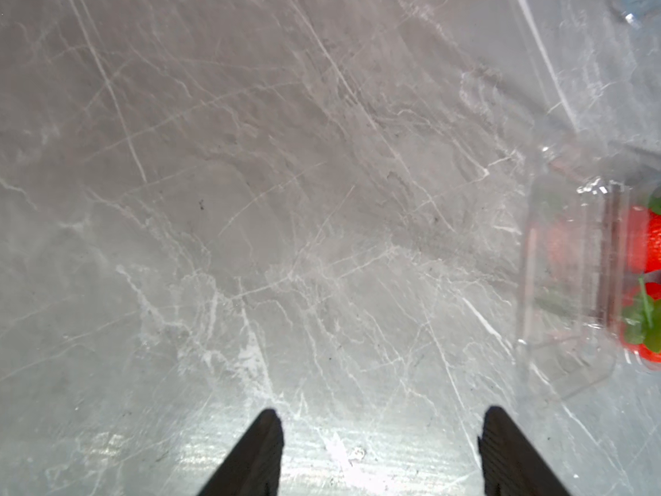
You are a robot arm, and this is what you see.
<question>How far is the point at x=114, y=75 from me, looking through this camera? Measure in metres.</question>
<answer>0.180 m.</answer>
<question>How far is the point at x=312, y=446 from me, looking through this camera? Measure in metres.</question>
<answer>0.202 m.</answer>
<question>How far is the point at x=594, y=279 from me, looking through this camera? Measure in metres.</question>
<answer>0.218 m.</answer>
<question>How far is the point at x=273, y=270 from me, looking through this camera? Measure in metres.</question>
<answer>0.194 m.</answer>
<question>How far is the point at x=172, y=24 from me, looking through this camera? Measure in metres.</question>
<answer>0.181 m.</answer>
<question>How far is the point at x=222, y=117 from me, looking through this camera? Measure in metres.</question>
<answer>0.186 m.</answer>
